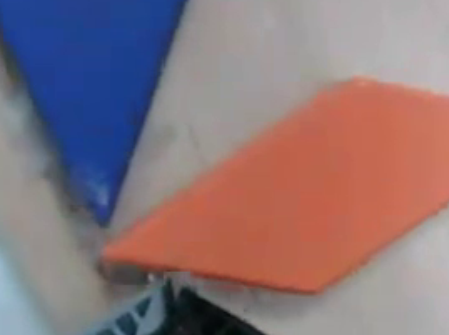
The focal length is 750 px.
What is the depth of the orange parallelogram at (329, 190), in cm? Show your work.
Actual size ≈ 3.0 cm
Endpoints: (280, 119), (375, 256)
Size in the image = √((375 - 280)² + (256 - 119)²) = 167 px
Depth = focal length · actual size / size in the image = 750 · 3.0 / 167 = 13.5 cm
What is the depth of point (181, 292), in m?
0.128
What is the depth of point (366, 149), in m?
0.132
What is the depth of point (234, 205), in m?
0.133
